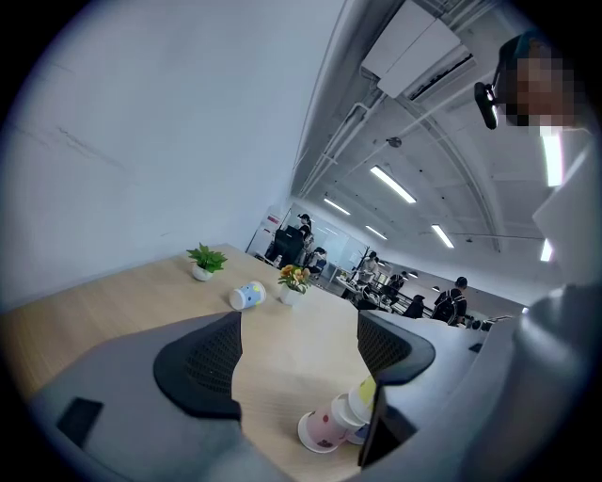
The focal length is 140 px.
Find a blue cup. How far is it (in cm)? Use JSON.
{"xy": [247, 297], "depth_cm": 34.1}
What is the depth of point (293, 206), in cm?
544.3
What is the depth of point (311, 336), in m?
0.389
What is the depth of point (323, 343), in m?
0.377
